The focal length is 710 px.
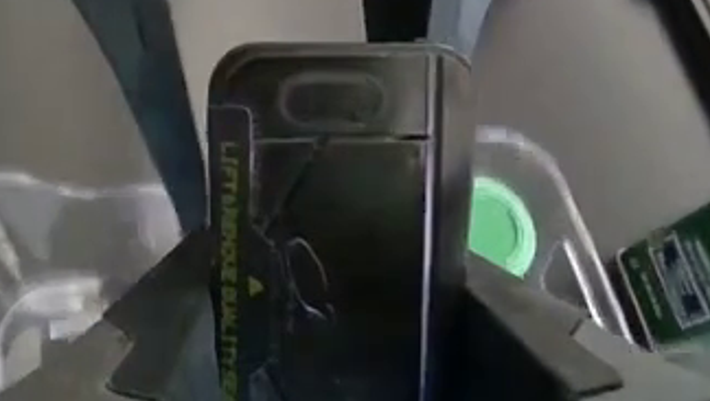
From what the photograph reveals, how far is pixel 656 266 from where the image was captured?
39.8 cm

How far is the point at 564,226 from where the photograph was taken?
1.016 ft

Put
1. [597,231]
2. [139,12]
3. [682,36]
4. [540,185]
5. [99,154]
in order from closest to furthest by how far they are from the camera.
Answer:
1. [139,12]
2. [540,185]
3. [99,154]
4. [597,231]
5. [682,36]

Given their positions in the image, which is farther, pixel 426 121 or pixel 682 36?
pixel 682 36

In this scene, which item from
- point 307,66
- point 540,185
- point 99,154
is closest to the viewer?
point 307,66

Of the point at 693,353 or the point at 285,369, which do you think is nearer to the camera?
the point at 285,369

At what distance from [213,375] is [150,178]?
1.013 feet

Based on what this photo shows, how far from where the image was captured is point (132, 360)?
0.215ft

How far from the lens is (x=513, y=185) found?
12.48 inches

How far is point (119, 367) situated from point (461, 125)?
0.050 metres

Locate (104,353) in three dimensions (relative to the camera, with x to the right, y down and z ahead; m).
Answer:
(-0.024, 0.015, 0.066)

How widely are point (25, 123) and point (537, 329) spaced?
1.189 feet

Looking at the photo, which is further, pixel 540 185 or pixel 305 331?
pixel 540 185

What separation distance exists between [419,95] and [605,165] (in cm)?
40.6

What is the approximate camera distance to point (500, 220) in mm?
283

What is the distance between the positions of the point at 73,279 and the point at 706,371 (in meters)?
0.339

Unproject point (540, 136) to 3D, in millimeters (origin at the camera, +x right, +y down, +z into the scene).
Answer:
(113, -41, 463)

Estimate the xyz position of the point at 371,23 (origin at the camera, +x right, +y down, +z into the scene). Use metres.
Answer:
(0.004, -0.042, 0.168)

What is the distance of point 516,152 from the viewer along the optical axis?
31.1 centimetres

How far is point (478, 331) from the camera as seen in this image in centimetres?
8.4

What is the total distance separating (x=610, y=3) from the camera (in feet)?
1.733

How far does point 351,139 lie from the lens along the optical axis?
0.290 feet
